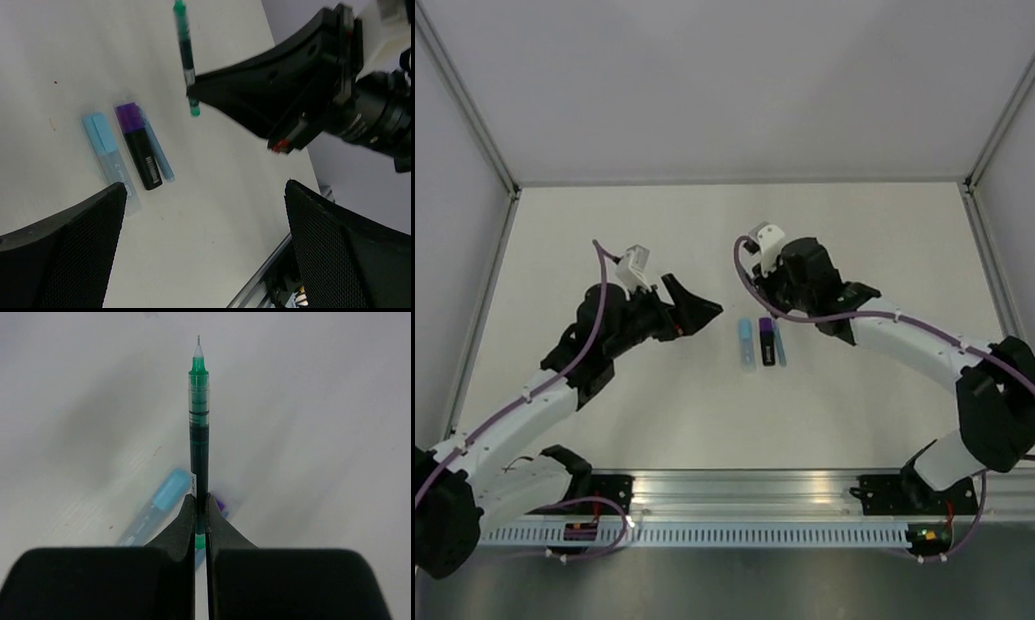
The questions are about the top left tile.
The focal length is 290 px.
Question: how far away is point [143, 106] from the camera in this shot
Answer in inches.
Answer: 14.8 inches

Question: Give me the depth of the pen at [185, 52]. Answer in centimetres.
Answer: 22.4 centimetres

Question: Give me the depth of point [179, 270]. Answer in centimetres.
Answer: 37.0 centimetres

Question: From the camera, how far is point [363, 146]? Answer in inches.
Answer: 9.0 inches

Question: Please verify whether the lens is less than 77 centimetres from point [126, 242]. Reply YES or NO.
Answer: YES

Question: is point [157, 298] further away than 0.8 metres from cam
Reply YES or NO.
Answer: NO

